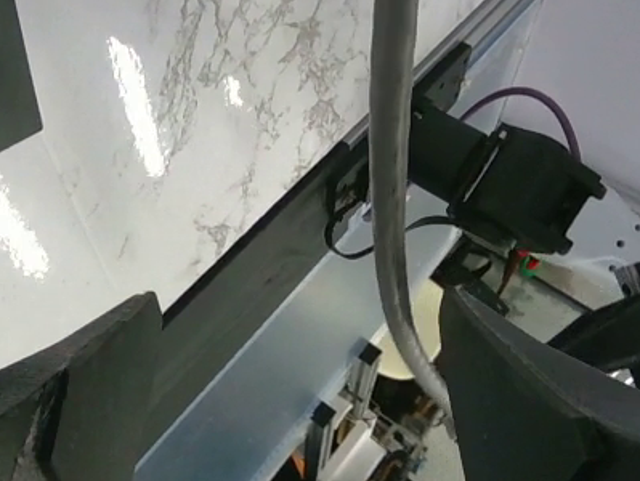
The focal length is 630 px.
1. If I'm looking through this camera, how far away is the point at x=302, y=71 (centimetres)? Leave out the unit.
34.0
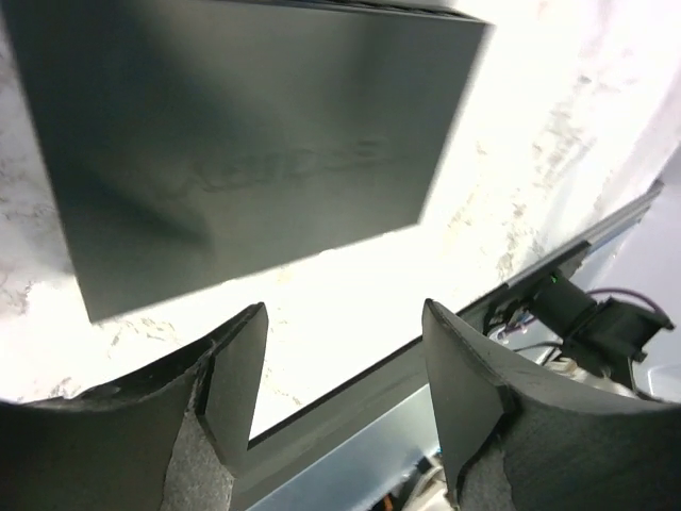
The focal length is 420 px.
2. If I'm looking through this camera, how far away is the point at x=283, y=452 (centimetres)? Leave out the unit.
37.3
